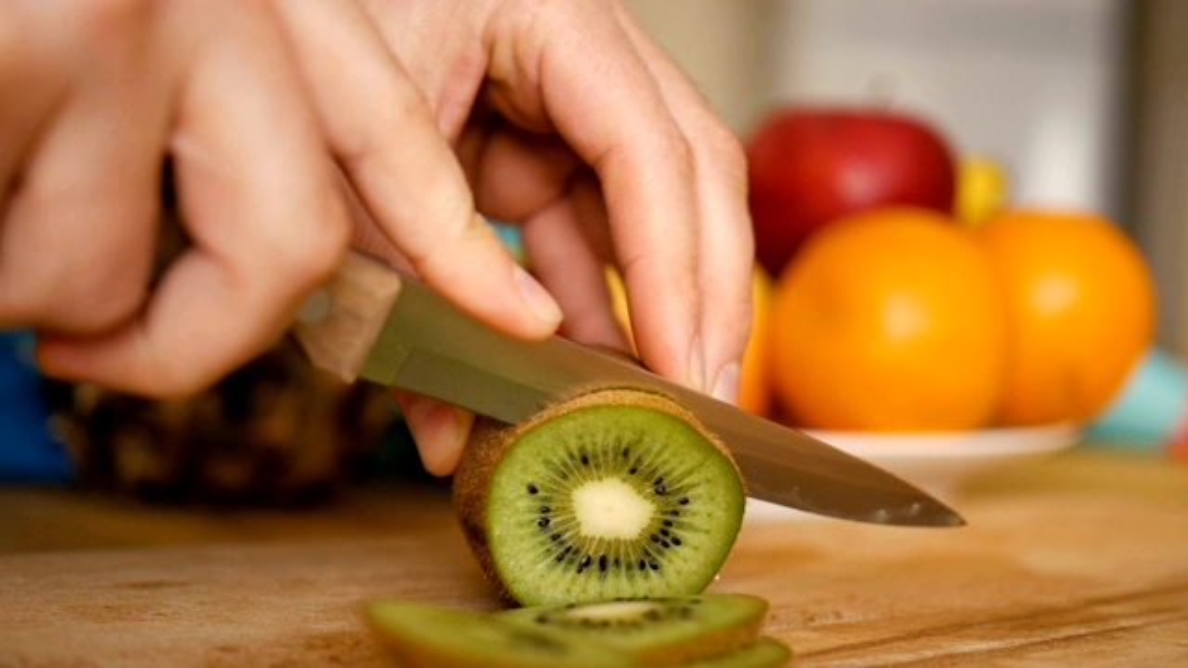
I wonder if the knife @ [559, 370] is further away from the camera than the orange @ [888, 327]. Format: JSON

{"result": false}

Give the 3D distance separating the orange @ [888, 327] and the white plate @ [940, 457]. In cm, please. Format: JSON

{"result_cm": 4.1}

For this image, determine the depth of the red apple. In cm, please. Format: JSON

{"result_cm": 64.8}

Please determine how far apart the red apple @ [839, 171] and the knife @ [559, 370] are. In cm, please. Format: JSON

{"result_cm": 23.3}

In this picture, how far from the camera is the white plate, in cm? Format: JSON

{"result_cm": 56.6}

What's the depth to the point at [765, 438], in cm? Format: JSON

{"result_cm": 46.6}

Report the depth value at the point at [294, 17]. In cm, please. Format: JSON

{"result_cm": 38.4}

